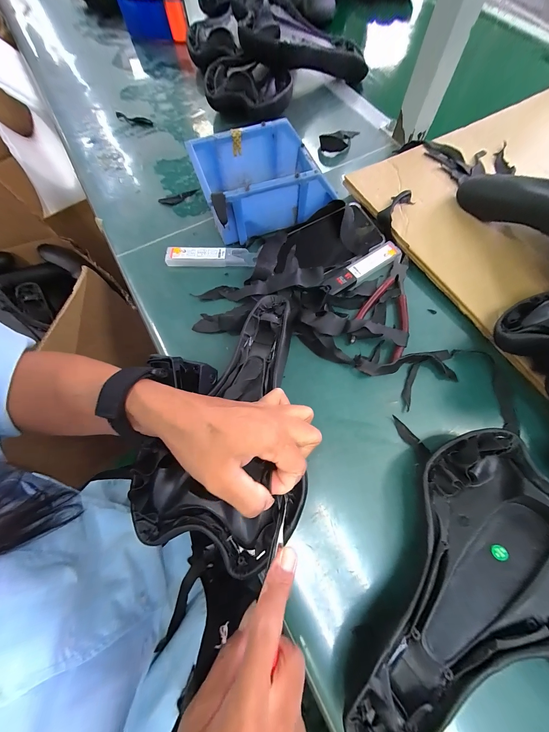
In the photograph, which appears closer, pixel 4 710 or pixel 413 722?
pixel 4 710

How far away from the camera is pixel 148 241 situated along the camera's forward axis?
1.279ft

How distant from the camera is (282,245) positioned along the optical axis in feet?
1.153

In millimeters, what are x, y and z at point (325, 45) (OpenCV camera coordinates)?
(95, -585, 477)

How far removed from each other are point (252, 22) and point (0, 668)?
2.642ft

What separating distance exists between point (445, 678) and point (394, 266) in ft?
1.301

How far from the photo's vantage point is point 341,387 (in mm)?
300

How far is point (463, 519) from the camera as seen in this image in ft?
0.706

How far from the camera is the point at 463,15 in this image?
12.29 inches

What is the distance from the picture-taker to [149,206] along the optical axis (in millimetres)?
421

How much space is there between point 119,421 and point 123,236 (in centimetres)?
32.6

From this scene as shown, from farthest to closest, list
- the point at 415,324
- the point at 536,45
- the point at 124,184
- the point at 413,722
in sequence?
the point at 536,45
the point at 124,184
the point at 415,324
the point at 413,722

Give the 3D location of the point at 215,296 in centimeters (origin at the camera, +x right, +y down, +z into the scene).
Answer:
(-7.6, -9.2, 34.9)

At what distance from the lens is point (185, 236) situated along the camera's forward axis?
1.287 ft

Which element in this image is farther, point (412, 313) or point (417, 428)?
point (412, 313)

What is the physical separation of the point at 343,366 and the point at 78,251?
28.51 inches

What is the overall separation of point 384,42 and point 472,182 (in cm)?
81.4

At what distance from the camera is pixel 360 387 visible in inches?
11.80

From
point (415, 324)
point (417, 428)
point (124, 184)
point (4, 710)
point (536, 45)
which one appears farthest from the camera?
point (536, 45)

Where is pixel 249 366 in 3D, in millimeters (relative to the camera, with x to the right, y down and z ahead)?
(-25, 0, 276)

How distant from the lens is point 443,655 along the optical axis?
0.181 m

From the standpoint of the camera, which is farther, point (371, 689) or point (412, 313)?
point (412, 313)

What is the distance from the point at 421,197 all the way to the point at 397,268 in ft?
0.436
